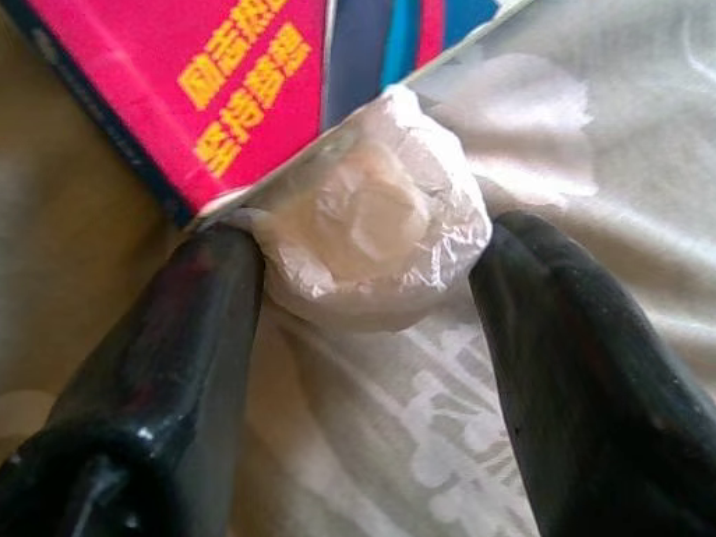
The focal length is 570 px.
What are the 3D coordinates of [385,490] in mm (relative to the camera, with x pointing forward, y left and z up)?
(111, -6, -45)

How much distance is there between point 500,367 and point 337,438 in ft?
0.116

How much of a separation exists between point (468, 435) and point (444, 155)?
57 millimetres

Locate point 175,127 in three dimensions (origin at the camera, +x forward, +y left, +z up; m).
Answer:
(0.080, 0.026, 0.020)

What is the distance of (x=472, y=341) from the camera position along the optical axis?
11.6 centimetres

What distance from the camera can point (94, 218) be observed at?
0.091 m

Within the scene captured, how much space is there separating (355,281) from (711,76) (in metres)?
0.100

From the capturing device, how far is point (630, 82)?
0.120m

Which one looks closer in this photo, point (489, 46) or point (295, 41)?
point (295, 41)

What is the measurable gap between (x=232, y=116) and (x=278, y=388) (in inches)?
2.08

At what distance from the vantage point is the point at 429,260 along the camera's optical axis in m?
0.089

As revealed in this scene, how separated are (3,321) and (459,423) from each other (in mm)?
87

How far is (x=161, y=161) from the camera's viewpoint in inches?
3.12

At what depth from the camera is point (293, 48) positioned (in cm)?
9.0

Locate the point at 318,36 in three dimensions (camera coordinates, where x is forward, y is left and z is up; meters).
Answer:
(0.092, 0.006, 0.038)

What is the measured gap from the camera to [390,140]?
3.57 inches

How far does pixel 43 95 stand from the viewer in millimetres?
85

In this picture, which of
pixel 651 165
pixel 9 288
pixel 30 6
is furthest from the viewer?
pixel 651 165

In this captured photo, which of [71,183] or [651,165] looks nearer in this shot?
[71,183]

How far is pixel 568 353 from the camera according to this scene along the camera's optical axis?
0.216 ft

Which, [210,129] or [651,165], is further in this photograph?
[651,165]

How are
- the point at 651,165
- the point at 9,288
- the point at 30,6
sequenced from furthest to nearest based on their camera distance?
1. the point at 651,165
2. the point at 9,288
3. the point at 30,6

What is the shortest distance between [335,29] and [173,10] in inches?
1.03
